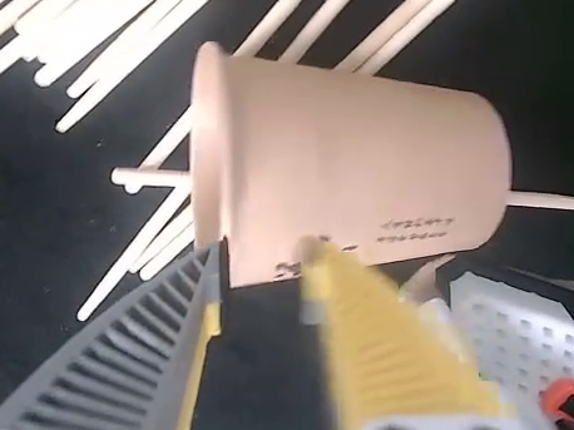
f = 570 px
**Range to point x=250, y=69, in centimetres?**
14.4

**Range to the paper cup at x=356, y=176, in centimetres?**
15.1

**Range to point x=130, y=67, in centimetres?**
19.9

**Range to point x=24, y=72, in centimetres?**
20.0

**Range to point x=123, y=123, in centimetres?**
20.9

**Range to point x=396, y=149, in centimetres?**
15.7

